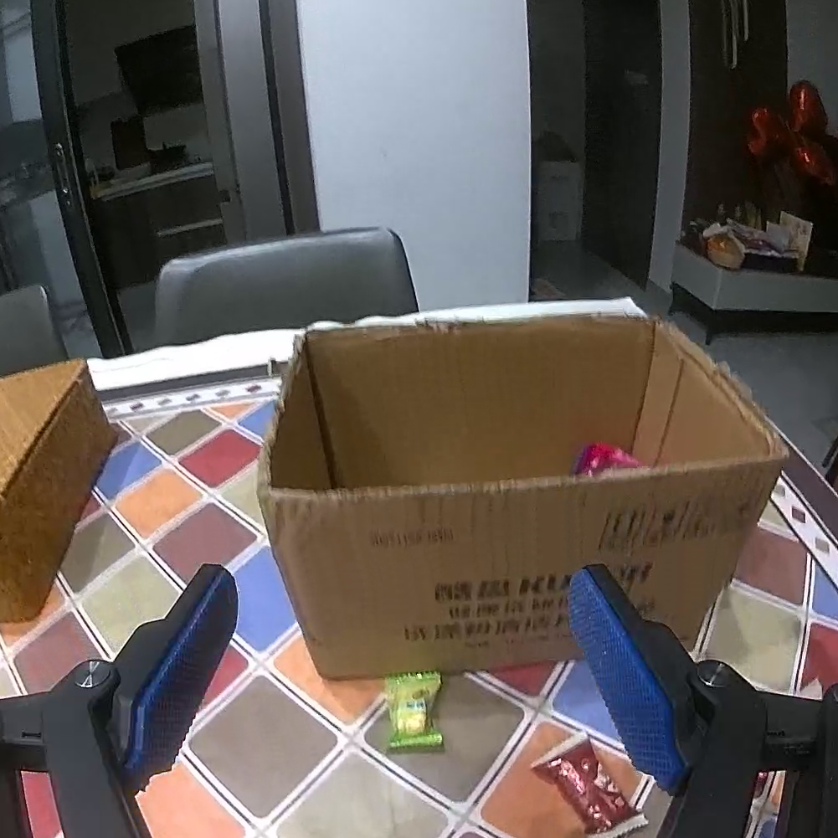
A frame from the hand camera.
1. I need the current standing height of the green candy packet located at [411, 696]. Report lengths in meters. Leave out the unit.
0.016
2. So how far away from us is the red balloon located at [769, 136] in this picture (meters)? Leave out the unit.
1.672
